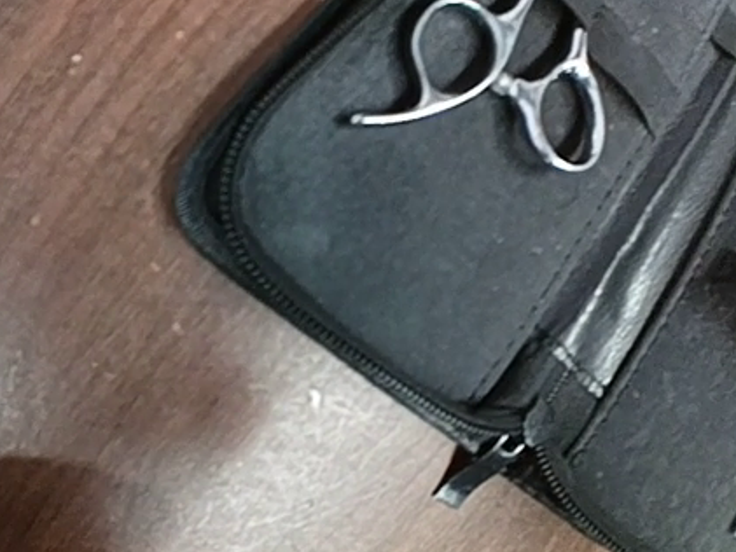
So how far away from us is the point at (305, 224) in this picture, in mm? 123 millimeters.
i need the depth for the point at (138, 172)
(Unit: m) 0.117 meters.
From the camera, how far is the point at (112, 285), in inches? 4.6 inches.
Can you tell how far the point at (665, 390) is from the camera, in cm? 14.4 centimeters.
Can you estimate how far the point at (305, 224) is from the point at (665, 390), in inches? 4.1 inches.
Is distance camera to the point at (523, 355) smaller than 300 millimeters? Yes.
